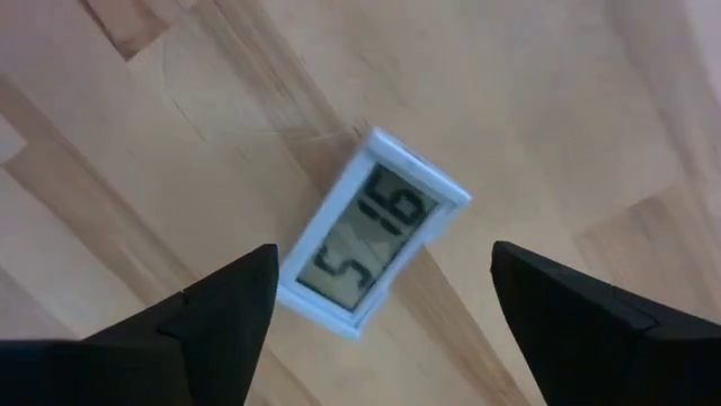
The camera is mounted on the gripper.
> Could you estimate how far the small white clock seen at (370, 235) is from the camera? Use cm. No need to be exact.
The camera is 12cm from the small white clock seen at (370, 235).
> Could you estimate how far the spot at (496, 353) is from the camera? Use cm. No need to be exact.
The camera is 14cm from the spot at (496, 353).
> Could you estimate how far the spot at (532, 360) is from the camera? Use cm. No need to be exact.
The camera is 9cm from the spot at (532, 360).
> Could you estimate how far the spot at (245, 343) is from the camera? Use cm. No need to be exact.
The camera is 8cm from the spot at (245, 343).
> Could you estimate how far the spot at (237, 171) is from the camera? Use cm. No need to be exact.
The camera is 12cm from the spot at (237, 171).
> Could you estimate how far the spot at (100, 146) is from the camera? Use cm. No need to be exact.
The camera is 12cm from the spot at (100, 146).
